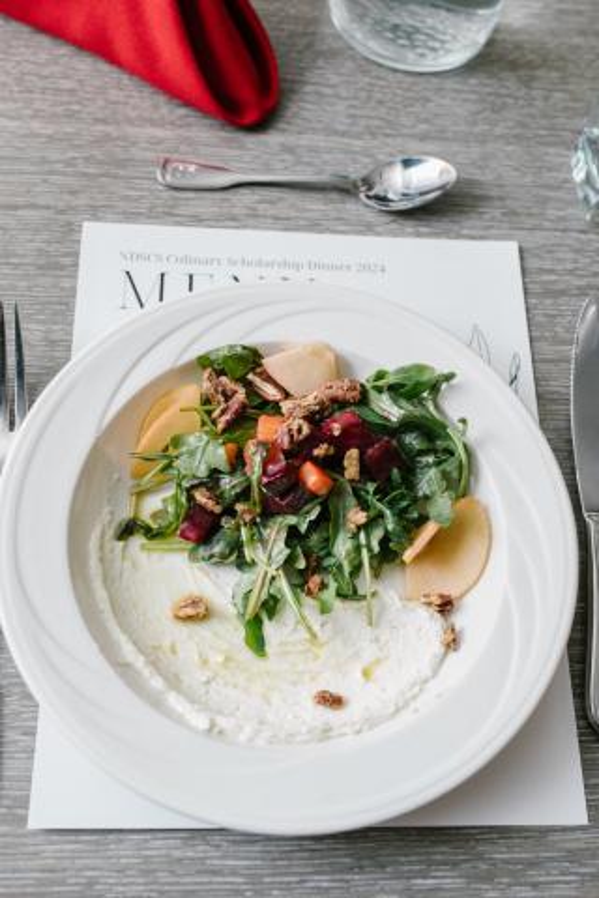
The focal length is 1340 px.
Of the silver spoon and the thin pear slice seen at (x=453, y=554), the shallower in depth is the thin pear slice.
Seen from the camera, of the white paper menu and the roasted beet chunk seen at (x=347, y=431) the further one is the white paper menu.
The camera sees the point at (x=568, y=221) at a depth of 66.6 centimetres.
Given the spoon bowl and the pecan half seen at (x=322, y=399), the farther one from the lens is the spoon bowl.
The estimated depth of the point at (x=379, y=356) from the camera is 57.9 centimetres.
